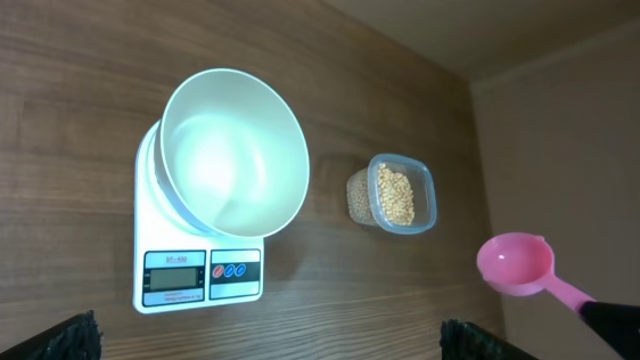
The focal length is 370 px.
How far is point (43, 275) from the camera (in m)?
0.326
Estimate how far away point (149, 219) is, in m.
0.369
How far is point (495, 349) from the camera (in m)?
0.078
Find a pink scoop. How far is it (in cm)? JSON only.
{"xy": [515, 258], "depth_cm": 42.5}
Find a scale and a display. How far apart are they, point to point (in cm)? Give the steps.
Scale: at (199, 267), depth ~ 39.8 cm
Display: at (166, 278), depth ~ 37.5 cm
Offset in the image plane ~ 3.0 cm
Depth offset = 39.8 - 37.5 = 2.3 cm
Total distance = sqrt(offset in the image plane**2 + depth offset**2) = sqrt(3.0**2 + 2.3**2) = 3.8 cm
